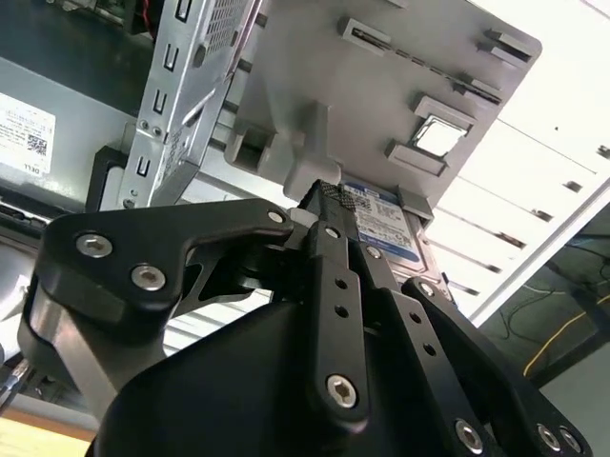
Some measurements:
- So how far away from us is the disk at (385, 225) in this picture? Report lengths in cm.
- 31.3 cm
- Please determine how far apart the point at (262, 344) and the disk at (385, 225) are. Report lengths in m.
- 0.251 m
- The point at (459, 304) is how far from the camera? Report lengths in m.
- 0.470 m
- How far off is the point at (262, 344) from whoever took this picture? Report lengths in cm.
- 7.5 cm
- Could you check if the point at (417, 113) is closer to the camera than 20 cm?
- nope
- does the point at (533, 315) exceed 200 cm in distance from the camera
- nope
